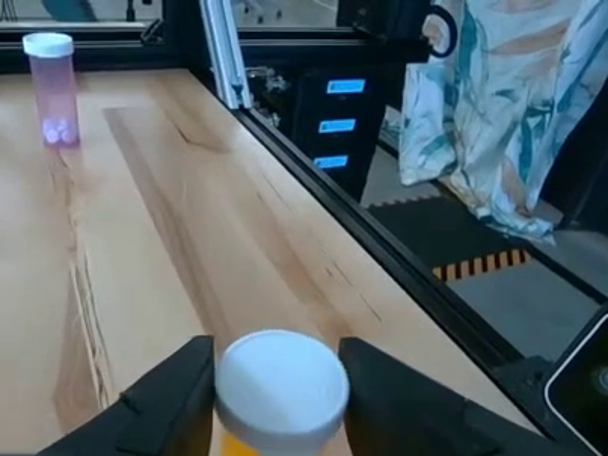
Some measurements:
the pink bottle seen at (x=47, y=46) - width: 1 in
